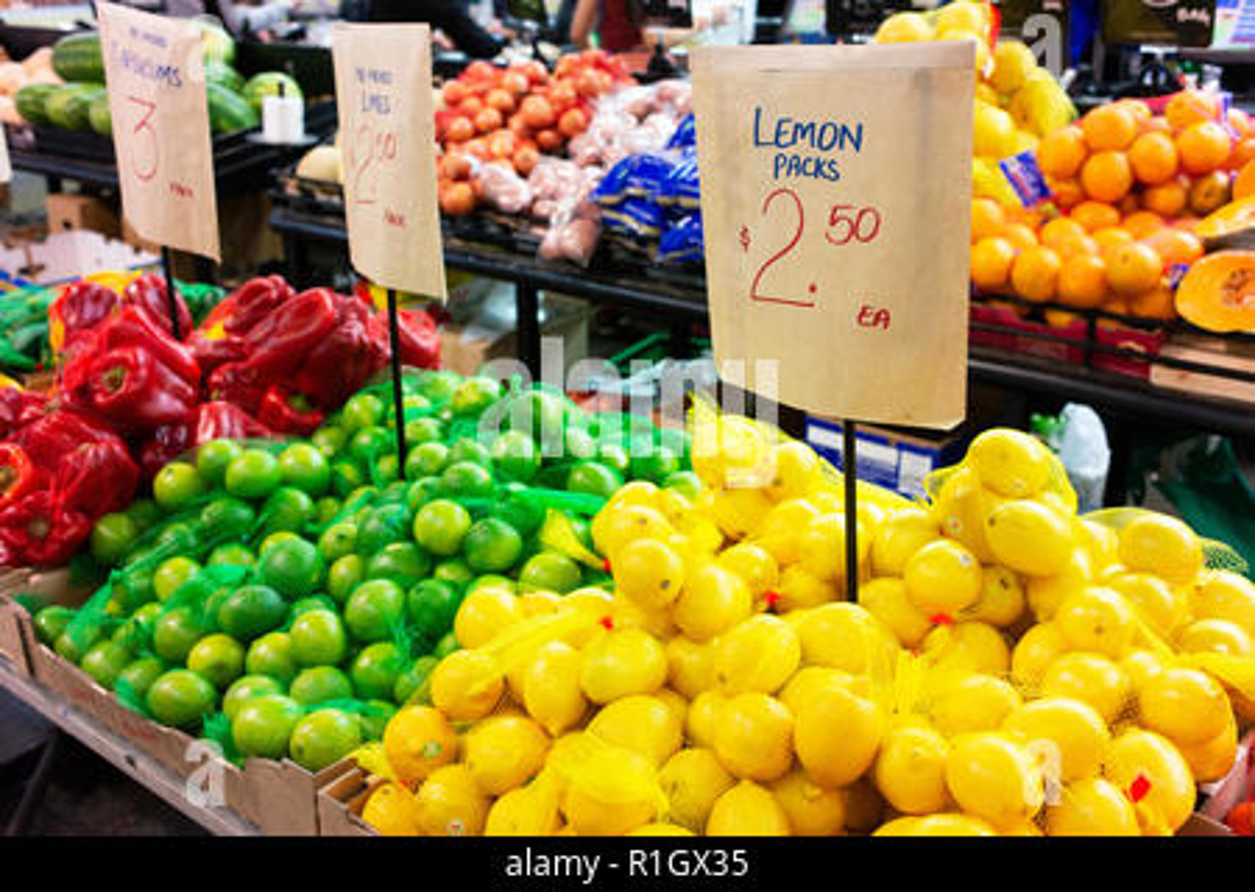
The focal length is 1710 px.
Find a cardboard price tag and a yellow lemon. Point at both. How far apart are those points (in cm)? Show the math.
Cardboard price tag: at (840, 224), depth ≈ 108.0 cm
Yellow lemon: at (1063, 734), depth ≈ 101.7 cm
Gap in the image plane ≈ 33.7 cm
Depth gap = 108.0 - 101.7 = 6.3 cm
Total distance = sqrt(gap in the image plane^2 + depth gap^2) = sqrt(33.7^2 + 6.3^2) = 34.3 cm
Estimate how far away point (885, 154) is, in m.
1.047
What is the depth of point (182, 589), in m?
1.441
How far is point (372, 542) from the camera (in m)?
1.436
